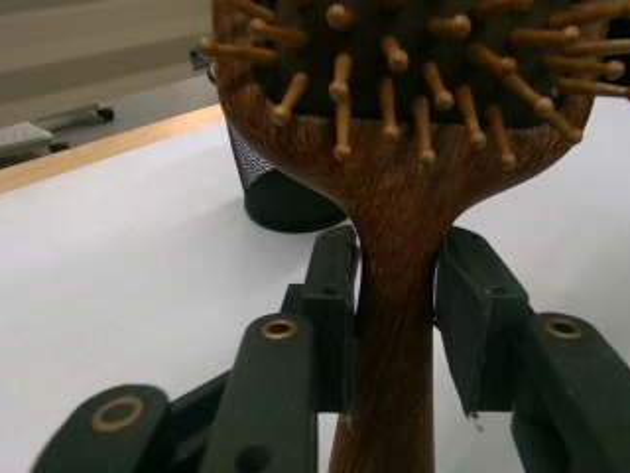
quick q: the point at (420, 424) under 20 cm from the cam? Yep
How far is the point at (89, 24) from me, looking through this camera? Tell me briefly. 120.1 cm from the camera.
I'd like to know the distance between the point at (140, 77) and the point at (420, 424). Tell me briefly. Looks like 147.5 cm.
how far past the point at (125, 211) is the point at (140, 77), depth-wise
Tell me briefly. About 103.1 cm.
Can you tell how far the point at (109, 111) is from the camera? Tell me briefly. Looks like 198.6 cm.
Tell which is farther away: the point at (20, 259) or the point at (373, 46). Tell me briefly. That would be the point at (20, 259).
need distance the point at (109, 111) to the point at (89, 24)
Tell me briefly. That's roughly 84.4 cm.
